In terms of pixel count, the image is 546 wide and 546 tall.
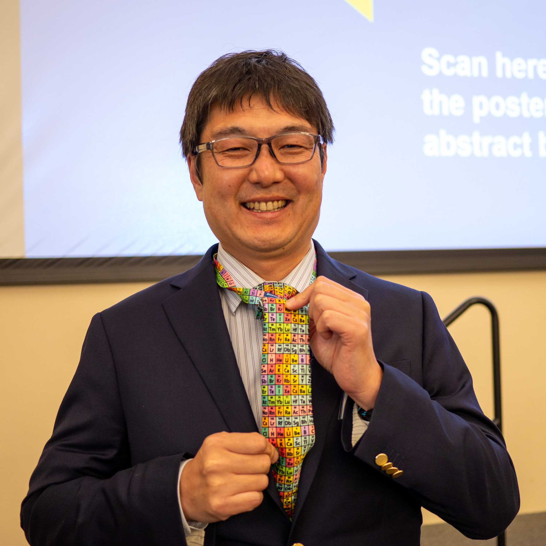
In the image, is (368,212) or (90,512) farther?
(368,212)

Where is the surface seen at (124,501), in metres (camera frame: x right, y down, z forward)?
(-0.29, 0.45, 1.03)

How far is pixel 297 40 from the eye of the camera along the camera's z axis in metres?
2.57

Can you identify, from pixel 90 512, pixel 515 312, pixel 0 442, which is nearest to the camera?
pixel 90 512

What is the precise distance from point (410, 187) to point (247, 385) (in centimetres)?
184

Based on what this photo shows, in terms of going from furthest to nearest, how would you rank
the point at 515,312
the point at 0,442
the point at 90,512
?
the point at 515,312
the point at 0,442
the point at 90,512

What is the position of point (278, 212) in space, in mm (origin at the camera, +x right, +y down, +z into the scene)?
(13, -140, 1217)

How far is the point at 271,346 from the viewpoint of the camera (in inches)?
43.1

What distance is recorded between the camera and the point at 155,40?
2.43 metres

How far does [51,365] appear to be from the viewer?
7.91 ft

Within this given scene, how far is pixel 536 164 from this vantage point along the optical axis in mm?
2840

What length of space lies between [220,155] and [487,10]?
2.26 meters

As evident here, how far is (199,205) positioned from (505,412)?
2.01 meters

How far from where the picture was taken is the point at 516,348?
2924 millimetres

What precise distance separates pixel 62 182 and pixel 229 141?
1.43 m

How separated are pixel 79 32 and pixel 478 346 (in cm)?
254

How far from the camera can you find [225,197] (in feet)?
3.98

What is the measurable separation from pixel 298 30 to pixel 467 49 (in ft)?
2.99

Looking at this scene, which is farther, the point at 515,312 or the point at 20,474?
the point at 515,312

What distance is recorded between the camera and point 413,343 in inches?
48.5

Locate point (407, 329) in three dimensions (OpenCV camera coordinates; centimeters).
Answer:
(32, 13, 124)

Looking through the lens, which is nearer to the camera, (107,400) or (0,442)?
(107,400)

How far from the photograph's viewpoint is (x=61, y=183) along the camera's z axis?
2.35 meters
